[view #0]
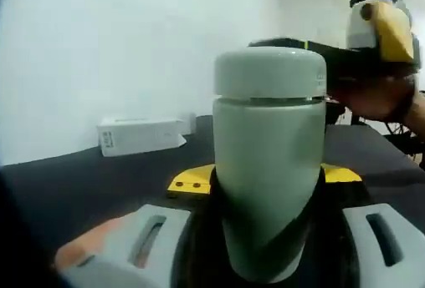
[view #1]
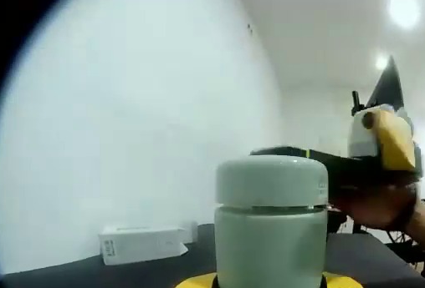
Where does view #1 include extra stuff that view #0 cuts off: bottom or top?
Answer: top
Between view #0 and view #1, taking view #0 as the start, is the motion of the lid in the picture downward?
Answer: yes
